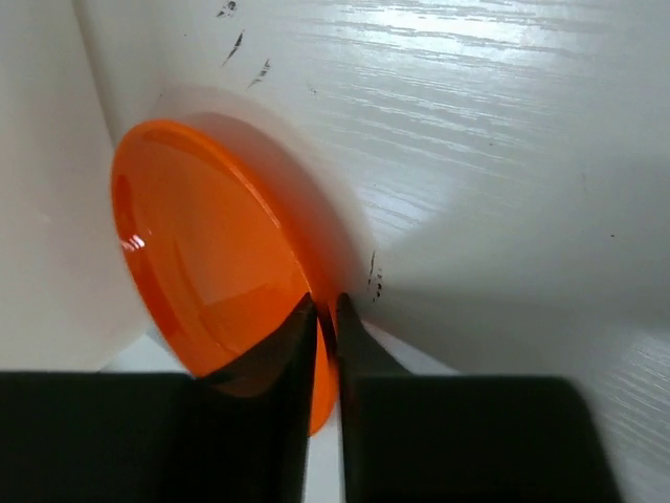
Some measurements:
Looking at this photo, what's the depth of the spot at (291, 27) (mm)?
about 118 mm
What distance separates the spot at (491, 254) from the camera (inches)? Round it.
about 4 in
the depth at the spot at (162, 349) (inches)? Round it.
about 12 in
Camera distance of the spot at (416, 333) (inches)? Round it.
about 5 in
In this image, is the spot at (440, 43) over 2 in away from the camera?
yes
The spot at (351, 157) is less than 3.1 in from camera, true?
no
